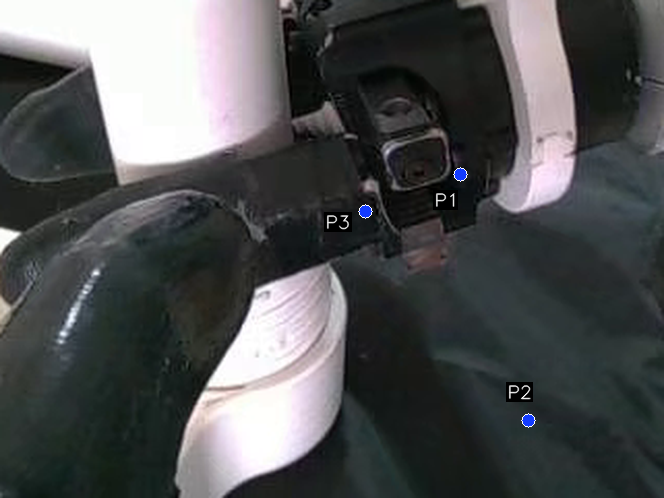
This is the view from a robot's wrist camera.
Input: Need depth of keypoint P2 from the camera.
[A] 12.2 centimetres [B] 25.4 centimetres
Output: [B]
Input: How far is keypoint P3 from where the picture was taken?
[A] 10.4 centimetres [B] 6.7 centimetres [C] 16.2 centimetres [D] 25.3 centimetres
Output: [C]
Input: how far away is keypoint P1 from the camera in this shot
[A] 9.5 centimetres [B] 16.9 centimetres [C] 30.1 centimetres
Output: [B]
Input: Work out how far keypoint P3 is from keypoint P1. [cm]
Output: 2.3 centimetres
